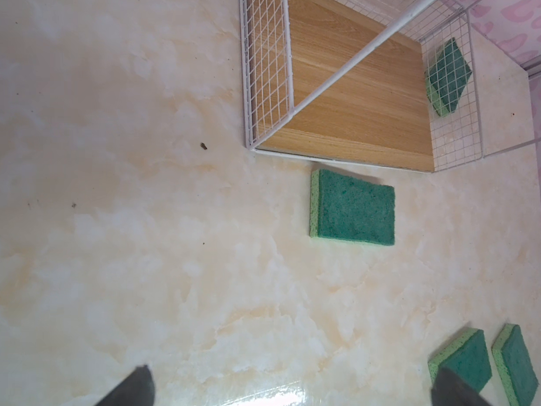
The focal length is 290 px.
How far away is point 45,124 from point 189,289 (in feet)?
0.502

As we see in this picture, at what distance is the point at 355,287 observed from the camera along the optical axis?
1.088ft

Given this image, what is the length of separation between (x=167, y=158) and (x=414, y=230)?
0.329 metres

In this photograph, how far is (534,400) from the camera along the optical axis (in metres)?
0.488

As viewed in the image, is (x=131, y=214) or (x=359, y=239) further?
(x=359, y=239)

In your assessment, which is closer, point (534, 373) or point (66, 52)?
point (66, 52)

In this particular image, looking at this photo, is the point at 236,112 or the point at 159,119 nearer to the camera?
the point at 159,119

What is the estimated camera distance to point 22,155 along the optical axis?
0.215m

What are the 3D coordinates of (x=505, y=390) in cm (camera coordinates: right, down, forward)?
(39.1, 29.1, 44.6)

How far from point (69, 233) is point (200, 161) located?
10.9 cm

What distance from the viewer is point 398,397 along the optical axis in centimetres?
33.9

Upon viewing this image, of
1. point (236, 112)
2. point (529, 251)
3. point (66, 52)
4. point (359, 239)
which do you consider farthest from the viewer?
point (529, 251)

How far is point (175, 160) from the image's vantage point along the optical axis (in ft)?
0.851

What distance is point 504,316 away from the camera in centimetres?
47.9

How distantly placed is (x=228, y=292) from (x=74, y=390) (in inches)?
4.77

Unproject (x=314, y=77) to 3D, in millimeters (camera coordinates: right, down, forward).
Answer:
(51, -132, 334)

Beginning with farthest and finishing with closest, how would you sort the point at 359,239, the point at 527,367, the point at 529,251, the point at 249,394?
the point at 529,251 → the point at 527,367 → the point at 359,239 → the point at 249,394

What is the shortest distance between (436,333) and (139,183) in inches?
16.15

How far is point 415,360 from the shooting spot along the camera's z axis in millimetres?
360

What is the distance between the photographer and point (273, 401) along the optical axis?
10.55 inches

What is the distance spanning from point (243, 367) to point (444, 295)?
0.317m

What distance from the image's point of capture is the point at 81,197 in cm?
22.5

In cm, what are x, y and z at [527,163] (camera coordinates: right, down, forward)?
(56.8, -8.2, 60.9)
